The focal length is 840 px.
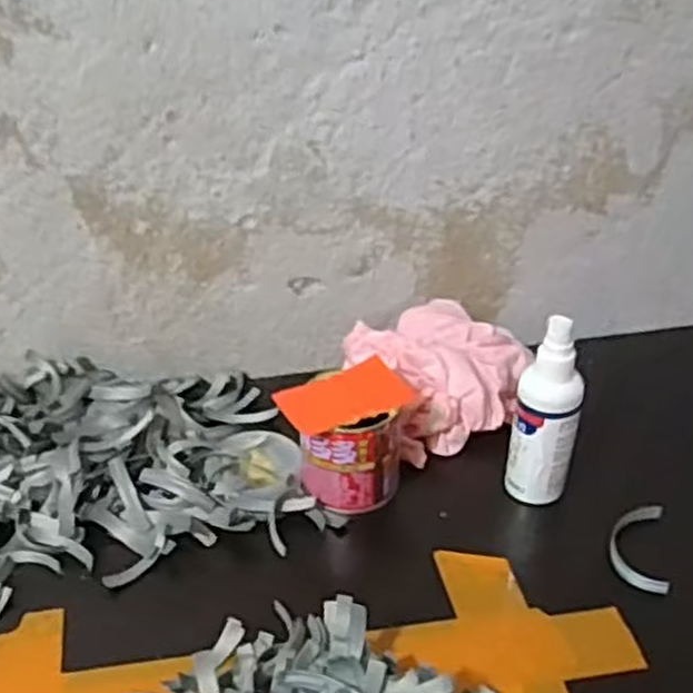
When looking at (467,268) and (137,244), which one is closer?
(137,244)

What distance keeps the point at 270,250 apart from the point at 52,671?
322mm

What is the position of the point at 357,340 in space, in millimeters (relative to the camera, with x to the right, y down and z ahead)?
(8, -2, 612)

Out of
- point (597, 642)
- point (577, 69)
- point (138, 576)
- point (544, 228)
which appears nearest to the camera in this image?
point (597, 642)

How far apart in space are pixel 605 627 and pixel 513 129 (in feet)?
1.127

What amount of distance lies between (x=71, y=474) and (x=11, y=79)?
0.793ft

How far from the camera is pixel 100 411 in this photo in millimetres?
575

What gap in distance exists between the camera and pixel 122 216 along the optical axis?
1.916ft

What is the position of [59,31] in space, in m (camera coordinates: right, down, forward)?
(-0.169, -0.182, 0.519)

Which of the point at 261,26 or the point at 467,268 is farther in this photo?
the point at 467,268

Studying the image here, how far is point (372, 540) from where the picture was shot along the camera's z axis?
0.576 metres

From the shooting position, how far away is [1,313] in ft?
1.970

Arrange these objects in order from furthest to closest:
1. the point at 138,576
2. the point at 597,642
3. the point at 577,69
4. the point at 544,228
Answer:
the point at 544,228
the point at 577,69
the point at 138,576
the point at 597,642

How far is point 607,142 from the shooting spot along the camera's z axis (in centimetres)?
62.7

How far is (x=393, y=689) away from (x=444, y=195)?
0.361m

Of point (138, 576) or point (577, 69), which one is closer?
point (138, 576)

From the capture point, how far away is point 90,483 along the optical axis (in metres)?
0.531

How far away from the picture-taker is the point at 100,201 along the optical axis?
57.5 cm

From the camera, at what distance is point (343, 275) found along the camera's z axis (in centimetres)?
63.9

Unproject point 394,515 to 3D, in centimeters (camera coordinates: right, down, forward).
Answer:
(3.4, 12.0, 58.1)

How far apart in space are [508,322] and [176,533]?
0.325 metres

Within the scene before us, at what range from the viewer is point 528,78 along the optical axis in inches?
23.14

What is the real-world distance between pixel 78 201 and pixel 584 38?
0.352 meters
